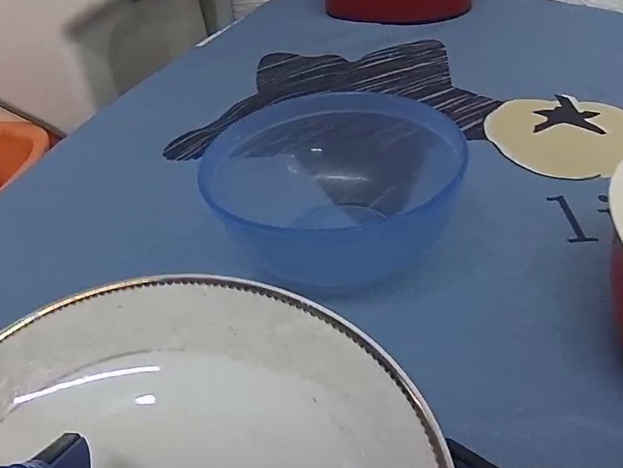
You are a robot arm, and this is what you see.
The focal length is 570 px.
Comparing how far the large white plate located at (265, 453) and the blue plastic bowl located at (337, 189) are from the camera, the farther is the blue plastic bowl.
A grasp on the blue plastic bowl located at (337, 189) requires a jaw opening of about 9 centimeters.
